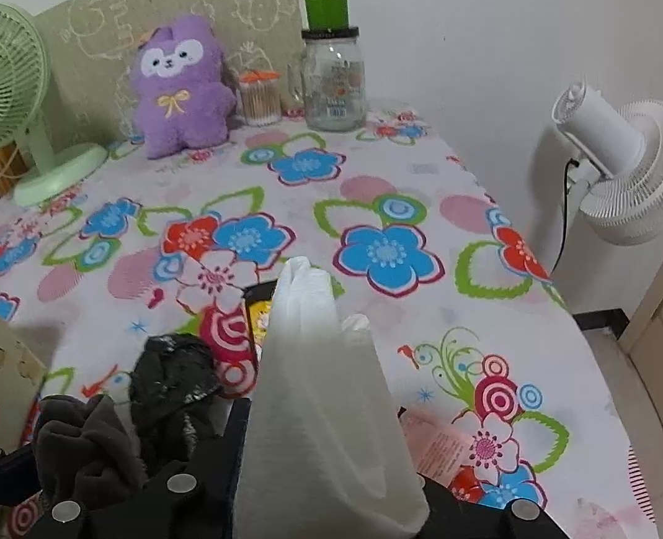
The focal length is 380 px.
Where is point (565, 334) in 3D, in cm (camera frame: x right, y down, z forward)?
(15.9, 3.8, 22.1)

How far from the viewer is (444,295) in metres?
0.251

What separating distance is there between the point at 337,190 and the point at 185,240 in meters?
0.148

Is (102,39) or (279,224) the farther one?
(102,39)

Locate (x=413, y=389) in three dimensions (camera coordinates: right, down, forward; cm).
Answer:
(4.6, 6.4, 19.8)

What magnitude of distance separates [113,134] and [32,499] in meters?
0.605

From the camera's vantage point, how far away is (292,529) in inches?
2.26

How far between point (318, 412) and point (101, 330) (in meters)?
0.239

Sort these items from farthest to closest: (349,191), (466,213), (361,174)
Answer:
(361,174), (349,191), (466,213)

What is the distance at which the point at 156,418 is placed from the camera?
0.151 meters

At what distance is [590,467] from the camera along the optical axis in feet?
0.496

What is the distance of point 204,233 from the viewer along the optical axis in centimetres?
31.8

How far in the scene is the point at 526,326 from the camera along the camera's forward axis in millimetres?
228

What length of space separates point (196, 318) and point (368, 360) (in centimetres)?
19.0

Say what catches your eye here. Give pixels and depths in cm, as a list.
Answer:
- white tissue pack (322,422): 6.2 cm

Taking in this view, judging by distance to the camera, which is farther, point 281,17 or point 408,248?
point 281,17

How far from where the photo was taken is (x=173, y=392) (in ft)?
0.526

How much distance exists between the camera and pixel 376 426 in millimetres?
69
